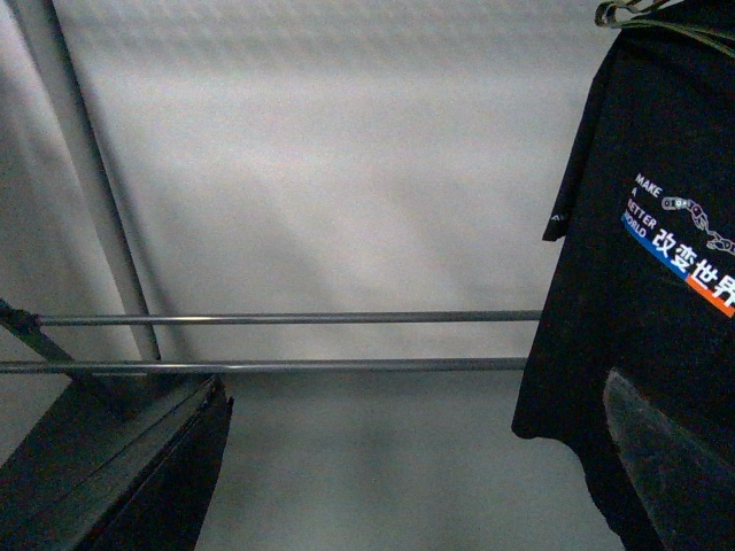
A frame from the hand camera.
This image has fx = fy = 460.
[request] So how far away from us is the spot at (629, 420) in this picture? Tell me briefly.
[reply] It's about 9.0 cm away.
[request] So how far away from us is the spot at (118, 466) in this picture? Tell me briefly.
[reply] It's about 7.0 cm away.
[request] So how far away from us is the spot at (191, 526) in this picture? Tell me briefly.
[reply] It's about 8.6 cm away.
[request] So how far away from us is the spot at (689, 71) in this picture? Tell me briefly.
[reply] It's about 51.5 cm away.
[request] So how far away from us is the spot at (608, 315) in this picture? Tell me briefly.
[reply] It's about 70.4 cm away.
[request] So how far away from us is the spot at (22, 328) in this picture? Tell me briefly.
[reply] It's about 104.5 cm away.
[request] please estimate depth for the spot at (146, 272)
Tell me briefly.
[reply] That's 146.9 cm.
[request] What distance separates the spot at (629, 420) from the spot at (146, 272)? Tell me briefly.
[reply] Roughly 157.8 cm in a straight line.
